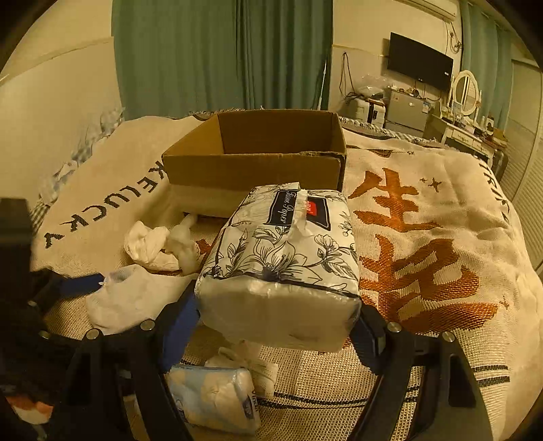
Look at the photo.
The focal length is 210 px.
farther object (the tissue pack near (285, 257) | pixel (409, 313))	Pixel (409, 313)
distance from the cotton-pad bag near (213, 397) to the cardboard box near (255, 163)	208 mm
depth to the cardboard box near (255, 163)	203 mm
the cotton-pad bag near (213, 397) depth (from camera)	104 mm
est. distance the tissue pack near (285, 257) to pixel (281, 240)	12 mm
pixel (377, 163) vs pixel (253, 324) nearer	Pixel (253, 324)
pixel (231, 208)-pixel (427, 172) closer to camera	Pixel (231, 208)
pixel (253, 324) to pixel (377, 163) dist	386 mm
